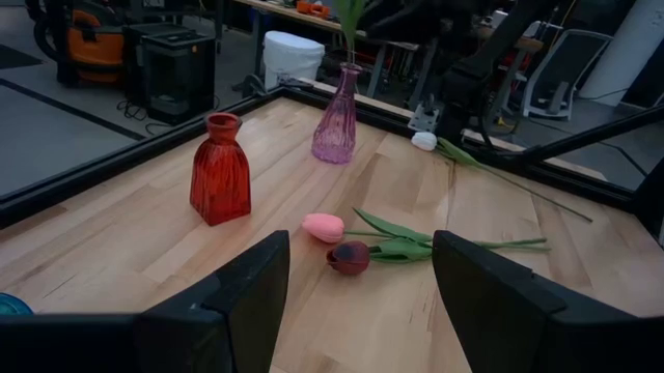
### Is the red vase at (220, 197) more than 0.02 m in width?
Yes

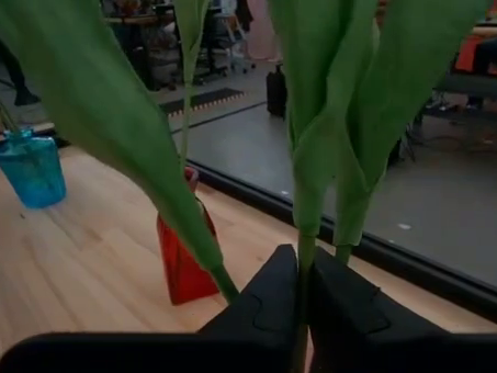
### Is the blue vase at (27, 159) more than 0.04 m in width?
Yes

